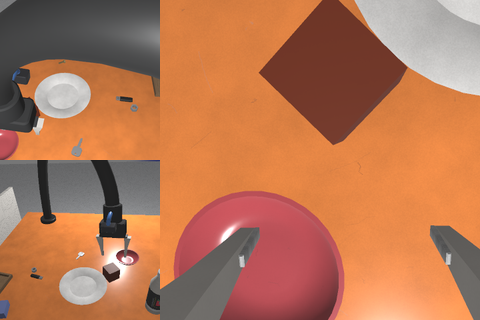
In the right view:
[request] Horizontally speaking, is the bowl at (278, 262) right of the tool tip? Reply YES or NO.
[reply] NO
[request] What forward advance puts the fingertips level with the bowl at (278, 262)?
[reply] 1.3 inches
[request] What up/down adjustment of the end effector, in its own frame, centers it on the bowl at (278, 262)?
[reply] down 1.5 inches
